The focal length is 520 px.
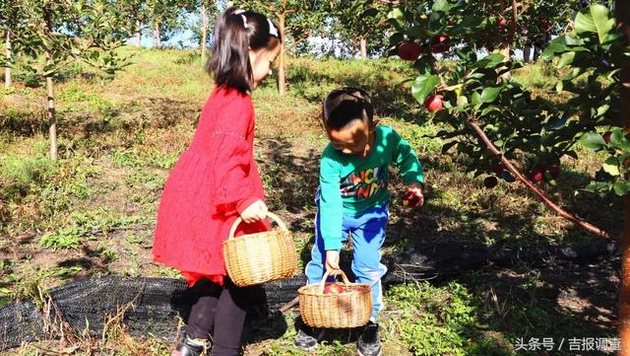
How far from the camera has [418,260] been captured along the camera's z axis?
11.5ft

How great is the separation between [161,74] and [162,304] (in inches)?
430

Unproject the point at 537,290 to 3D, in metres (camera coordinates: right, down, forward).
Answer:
(1.40, 0.70, 3.28)

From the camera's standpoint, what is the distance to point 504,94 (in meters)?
1.97

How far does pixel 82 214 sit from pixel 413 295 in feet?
9.67

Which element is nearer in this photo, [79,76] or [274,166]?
[274,166]

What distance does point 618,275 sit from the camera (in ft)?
11.6

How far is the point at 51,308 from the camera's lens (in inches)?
106

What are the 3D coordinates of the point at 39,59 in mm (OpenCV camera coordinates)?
(-7144, -3067, 13562)

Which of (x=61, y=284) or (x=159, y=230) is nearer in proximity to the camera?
(x=159, y=230)

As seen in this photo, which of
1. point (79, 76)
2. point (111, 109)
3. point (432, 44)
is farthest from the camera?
point (79, 76)

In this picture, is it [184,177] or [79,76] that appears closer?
[184,177]

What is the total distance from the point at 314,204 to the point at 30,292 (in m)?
2.78

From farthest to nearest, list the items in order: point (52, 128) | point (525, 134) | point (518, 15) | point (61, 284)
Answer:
point (52, 128) > point (518, 15) > point (61, 284) > point (525, 134)

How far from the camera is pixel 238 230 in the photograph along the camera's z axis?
2.26 m

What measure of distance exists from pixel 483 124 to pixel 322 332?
1.44 meters

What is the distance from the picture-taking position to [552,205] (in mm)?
1891

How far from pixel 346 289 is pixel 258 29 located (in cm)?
132

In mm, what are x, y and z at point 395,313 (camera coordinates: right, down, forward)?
(478, 804, 3113)

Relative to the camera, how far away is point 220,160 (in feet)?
6.73

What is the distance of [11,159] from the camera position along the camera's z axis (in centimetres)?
568

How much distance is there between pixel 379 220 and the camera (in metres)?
2.79

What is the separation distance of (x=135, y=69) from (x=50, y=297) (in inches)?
461
